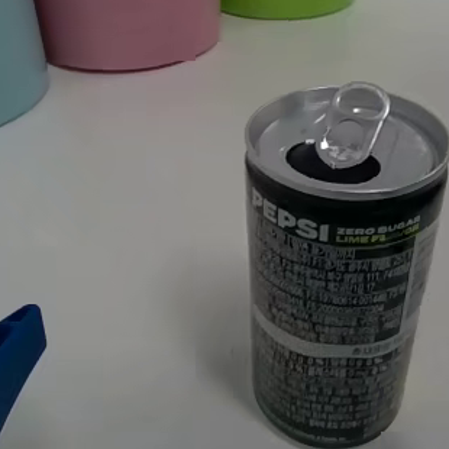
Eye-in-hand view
### Next: overall length of the can.
approx. 4.4 inches

### The can — how wide is it in reality?
approx. 1.9 inches

